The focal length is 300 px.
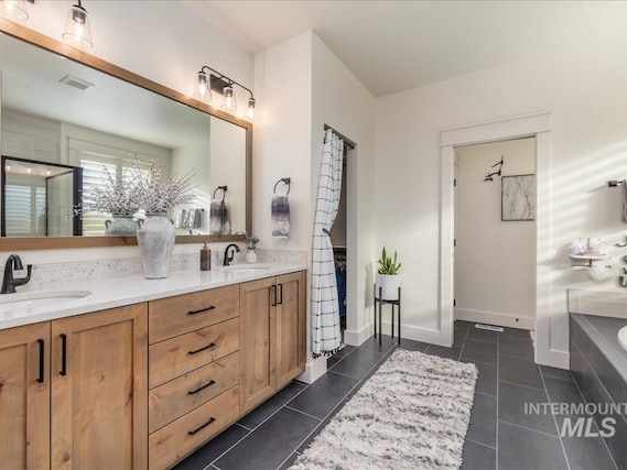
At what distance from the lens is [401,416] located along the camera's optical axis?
184 centimetres

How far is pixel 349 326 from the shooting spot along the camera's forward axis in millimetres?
3102

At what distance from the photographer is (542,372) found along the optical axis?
8.17 ft

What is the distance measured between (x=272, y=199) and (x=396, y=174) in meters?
1.68

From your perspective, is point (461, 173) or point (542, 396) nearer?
point (542, 396)

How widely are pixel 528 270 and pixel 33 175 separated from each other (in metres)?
4.47

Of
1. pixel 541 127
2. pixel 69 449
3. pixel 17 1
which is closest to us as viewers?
pixel 69 449

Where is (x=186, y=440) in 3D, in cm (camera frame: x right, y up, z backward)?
(-60, -98, -140)

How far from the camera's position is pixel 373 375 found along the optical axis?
7.84ft

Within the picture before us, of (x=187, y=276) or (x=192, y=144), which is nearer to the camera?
(x=187, y=276)

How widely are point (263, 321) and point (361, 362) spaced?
121cm

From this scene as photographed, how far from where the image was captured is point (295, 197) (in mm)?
2404

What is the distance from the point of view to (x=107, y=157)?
1.64m

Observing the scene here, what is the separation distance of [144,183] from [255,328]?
3.60ft

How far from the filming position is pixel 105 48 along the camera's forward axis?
163cm

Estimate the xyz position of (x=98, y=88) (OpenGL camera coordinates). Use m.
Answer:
(-1.18, 0.80, -1.61)

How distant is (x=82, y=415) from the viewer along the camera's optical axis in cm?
105

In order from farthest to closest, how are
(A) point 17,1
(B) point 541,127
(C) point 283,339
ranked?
(B) point 541,127 > (C) point 283,339 > (A) point 17,1

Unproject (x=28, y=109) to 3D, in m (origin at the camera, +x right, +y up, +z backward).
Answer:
(-1.33, 0.58, -1.36)

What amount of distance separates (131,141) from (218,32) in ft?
3.98

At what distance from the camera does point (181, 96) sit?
2.04 m

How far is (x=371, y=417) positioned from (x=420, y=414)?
31 cm

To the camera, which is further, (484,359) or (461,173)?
(461,173)
